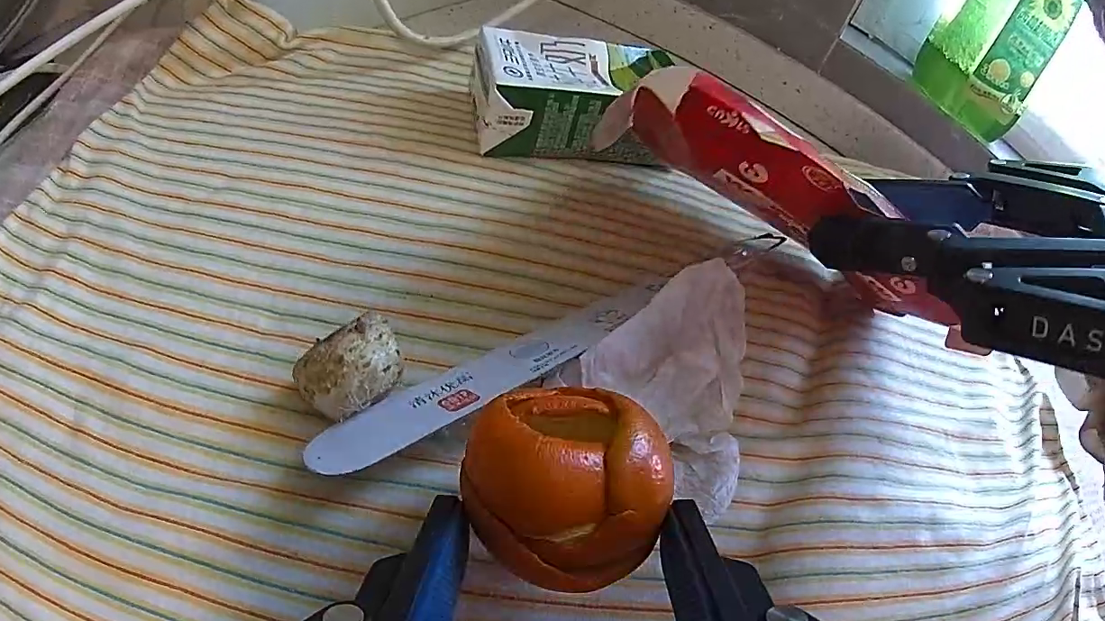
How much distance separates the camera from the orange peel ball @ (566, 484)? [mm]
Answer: The depth is 103 millimeters.
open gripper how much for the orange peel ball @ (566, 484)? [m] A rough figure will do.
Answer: I'd put it at 0.04 meters.
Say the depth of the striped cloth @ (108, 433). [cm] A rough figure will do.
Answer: Estimated at 13 centimeters.
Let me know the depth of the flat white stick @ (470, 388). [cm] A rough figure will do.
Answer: Depth: 15 centimeters.
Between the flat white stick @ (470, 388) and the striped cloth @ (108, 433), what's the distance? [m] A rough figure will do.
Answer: Around 0.12 meters, point to point.
